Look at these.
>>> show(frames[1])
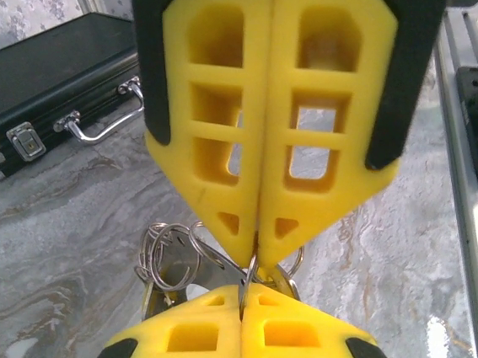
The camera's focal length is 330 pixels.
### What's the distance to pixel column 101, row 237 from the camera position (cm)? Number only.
29.6

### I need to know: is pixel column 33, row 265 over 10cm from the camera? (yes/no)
yes

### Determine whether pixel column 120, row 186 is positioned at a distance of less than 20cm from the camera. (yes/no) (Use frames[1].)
no

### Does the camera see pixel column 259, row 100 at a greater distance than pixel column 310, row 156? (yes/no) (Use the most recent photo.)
no

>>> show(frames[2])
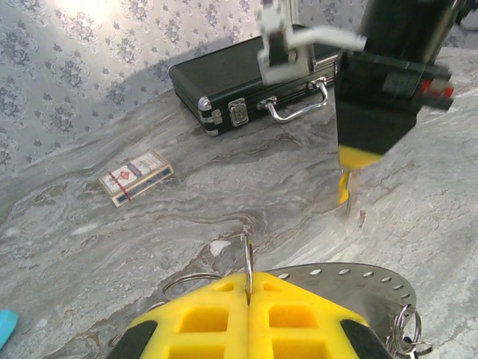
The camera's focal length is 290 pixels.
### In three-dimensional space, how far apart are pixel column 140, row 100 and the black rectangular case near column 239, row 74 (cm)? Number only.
28.4

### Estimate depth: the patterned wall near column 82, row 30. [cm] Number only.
52.2

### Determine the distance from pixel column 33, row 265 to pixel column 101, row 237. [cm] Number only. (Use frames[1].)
6.0

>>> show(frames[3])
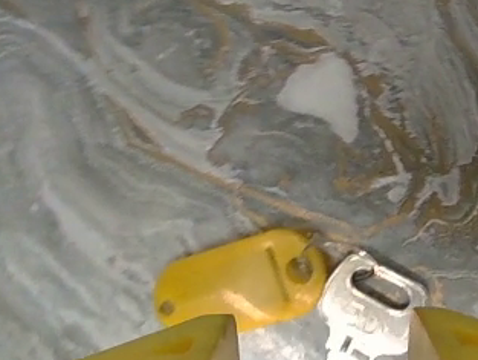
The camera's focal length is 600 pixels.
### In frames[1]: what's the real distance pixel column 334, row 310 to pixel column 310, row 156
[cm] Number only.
16.3

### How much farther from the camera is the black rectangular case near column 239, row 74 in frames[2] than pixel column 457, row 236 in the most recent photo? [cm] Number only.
32.8

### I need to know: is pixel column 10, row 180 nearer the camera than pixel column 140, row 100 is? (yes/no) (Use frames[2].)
yes

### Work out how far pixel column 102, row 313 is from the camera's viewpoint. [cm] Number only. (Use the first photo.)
24.5

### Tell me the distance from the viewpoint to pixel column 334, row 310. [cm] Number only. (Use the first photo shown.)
23.2

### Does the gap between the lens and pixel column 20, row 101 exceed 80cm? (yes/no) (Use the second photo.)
no

